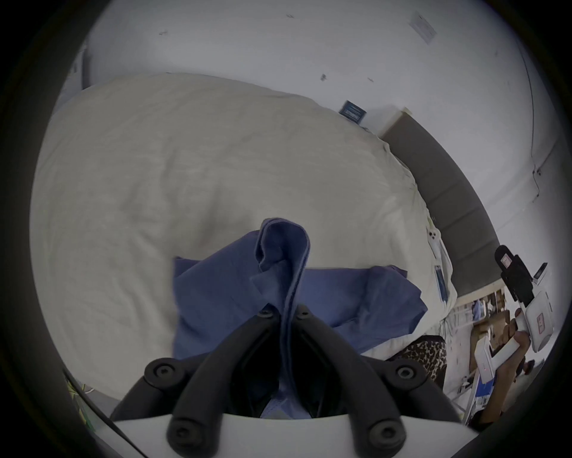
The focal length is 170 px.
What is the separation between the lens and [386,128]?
0.940m

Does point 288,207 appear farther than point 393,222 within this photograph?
No

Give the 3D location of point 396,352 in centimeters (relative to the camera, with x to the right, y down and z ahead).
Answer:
(27.0, 30.0, 28.1)

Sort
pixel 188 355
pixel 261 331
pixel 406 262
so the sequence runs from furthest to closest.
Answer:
1. pixel 406 262
2. pixel 188 355
3. pixel 261 331

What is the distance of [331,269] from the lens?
29.0 cm

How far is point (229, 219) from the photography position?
0.257 metres

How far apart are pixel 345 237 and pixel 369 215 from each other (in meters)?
0.136

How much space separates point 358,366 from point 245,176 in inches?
12.71

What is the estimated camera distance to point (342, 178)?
1.471ft

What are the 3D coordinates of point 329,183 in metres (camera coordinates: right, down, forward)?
(0.111, -0.118, 0.412)

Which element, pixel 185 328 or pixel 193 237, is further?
pixel 193 237

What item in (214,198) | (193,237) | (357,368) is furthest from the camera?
(214,198)

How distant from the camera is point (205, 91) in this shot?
43.3 cm

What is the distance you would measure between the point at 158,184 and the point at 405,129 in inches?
49.81

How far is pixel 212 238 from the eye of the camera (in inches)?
9.13

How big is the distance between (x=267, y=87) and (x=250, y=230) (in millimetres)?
954

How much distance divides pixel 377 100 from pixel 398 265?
3.612ft

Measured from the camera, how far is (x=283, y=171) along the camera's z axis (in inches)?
14.16

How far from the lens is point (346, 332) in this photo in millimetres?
240

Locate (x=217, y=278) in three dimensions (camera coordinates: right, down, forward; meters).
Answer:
(-0.080, 0.057, 0.181)

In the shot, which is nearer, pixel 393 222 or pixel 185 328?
pixel 185 328

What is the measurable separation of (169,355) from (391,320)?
1.208 feet

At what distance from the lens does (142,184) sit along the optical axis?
8.26 inches
